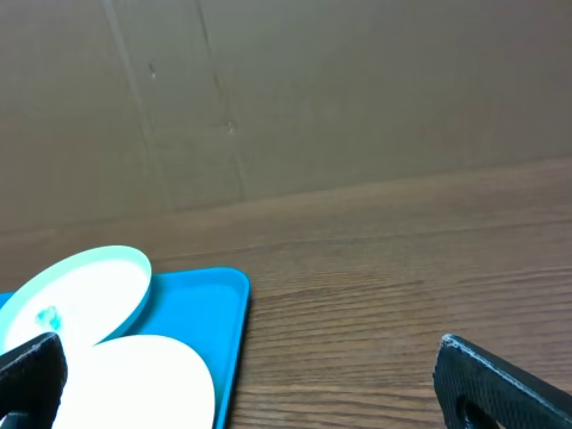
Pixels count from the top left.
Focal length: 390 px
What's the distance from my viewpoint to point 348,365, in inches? 13 inches
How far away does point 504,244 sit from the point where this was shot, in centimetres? 42 centimetres
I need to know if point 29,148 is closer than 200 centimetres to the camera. Yep
